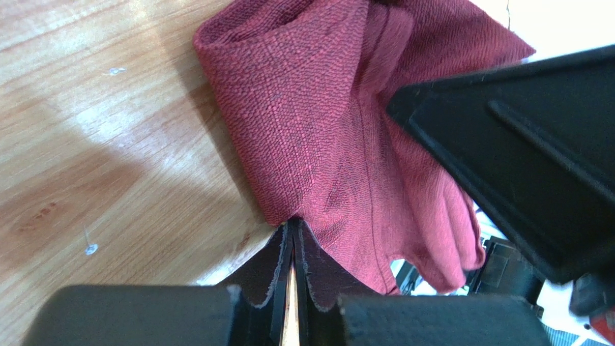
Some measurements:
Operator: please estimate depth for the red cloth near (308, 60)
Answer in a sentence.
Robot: Measured from the camera, the red cloth is 3.9 inches away.
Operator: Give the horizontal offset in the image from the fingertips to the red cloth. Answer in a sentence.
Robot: I need to move sideways to line up with the red cloth, and the move is 0.2 inches right.
